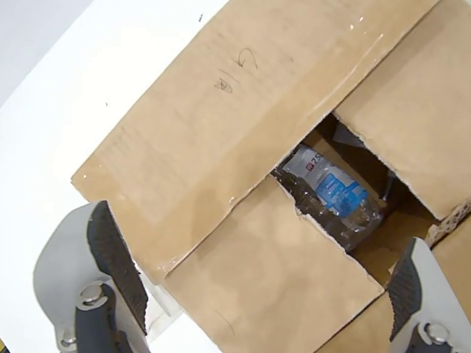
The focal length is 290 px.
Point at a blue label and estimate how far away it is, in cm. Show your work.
Pixel: (339, 198)
Opposite edges: (325, 177), (356, 207)
Size in pixels = √((356 - 325)² + (207 - 177)²) = 43 px
Physical size ≈ 4.5 cm
Distance from the camera = focal length × physical size / size in pixels = 290 × 4.5 / 43 = 30.3 cm
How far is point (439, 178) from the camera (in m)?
0.201
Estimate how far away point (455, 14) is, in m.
0.192
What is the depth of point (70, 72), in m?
0.419
